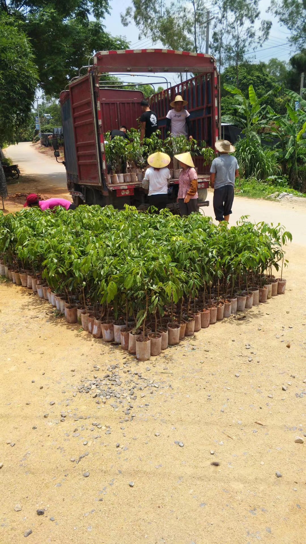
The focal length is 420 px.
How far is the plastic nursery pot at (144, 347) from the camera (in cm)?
360.9
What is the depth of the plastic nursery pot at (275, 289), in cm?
500.0
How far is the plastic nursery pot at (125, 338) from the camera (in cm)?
380.3
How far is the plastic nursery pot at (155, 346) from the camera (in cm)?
370.1
